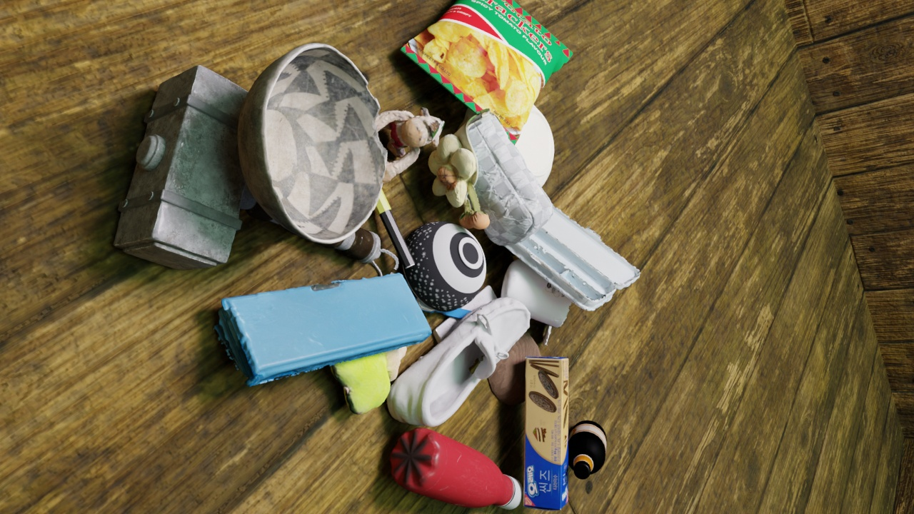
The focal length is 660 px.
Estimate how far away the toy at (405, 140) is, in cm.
81.1
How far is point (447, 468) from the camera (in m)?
0.803
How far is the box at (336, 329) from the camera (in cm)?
71.0
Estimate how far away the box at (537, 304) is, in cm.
99.1
